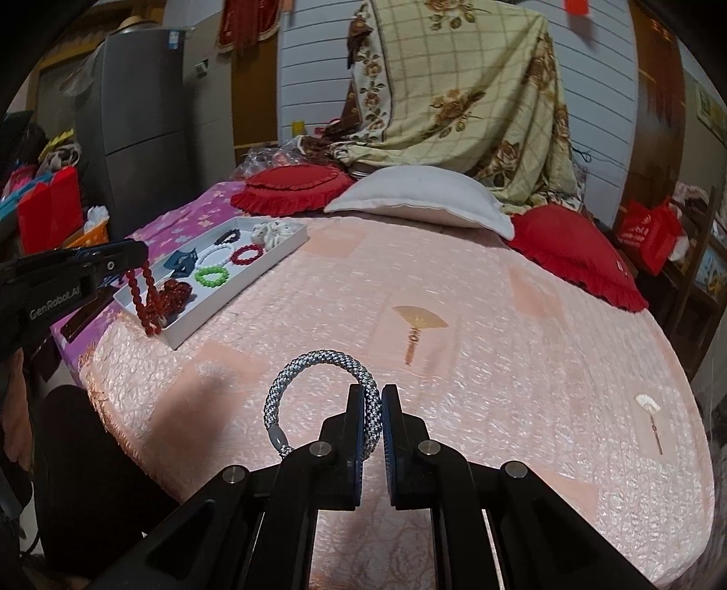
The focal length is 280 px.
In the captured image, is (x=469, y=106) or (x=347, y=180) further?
(x=469, y=106)

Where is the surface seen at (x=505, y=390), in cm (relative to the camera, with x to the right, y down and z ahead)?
(15.3, 7.5, 27.3)

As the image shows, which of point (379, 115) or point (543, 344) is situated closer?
point (543, 344)

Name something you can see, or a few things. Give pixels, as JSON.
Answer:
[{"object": "silver-grey braided bracelet", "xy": [318, 358]}]

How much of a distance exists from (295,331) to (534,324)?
0.334 m

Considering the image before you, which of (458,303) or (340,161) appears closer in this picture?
(458,303)

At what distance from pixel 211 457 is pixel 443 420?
21.9 centimetres

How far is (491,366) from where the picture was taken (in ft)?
0.980

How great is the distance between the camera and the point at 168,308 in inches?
12.45

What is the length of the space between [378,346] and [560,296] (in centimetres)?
36.3

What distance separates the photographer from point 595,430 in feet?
0.727

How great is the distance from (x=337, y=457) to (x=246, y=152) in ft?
5.756

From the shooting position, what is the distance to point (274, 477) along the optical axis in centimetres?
6.9

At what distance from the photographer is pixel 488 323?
0.357 m

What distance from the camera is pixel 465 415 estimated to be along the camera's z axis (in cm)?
25.1

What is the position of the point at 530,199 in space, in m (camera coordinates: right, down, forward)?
(0.666, -0.496, 0.917)

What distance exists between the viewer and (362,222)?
1.977 ft

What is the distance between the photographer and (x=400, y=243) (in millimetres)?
529
